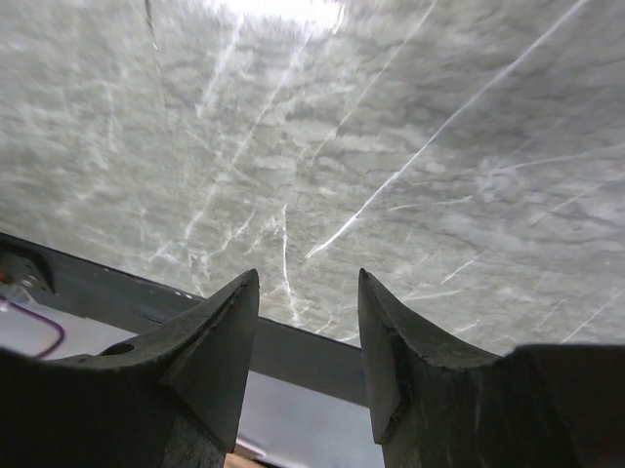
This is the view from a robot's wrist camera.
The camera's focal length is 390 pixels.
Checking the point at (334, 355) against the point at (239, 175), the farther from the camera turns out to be the point at (334, 355).
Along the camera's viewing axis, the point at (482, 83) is 0.16m out.
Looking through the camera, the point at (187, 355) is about 0.07m away.
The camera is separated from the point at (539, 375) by 0.03m.
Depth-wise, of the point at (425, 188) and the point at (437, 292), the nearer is the point at (425, 188).
